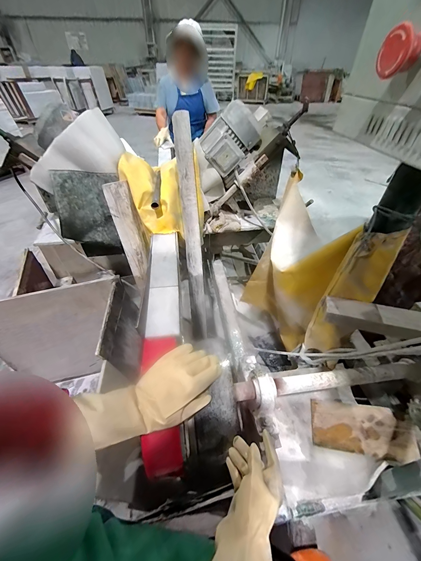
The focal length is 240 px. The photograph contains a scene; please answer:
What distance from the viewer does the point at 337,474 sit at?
0.628 metres

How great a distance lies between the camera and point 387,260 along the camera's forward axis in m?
0.523

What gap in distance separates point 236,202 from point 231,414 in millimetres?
890

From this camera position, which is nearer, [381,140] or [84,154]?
[381,140]

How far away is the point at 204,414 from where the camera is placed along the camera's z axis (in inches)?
17.72

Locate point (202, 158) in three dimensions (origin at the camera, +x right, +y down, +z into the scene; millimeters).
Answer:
(-27, -419, 816)

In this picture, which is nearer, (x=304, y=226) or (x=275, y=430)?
(x=275, y=430)

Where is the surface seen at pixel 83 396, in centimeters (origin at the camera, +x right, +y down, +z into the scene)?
(-19.9, 18.2, 37.4)

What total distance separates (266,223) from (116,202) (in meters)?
0.577

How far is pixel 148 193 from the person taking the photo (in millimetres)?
840

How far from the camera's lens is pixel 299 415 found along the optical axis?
74.6 centimetres

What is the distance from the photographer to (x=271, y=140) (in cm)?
83.6

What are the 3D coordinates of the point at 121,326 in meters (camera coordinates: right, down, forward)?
(-0.322, 0.168, 0.861)

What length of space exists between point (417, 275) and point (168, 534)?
3.333 feet

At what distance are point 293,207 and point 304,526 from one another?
0.973 metres

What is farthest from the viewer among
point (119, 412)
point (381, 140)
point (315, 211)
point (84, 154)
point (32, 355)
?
point (315, 211)

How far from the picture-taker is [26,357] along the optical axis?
3.255 ft

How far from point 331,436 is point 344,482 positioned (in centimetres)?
10.0

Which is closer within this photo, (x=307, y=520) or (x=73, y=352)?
(x=307, y=520)

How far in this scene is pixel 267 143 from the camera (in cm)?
83.9

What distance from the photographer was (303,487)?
2.019 ft

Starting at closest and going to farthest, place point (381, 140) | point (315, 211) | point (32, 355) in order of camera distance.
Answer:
point (381, 140) < point (32, 355) < point (315, 211)

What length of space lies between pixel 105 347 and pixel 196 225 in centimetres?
50.8
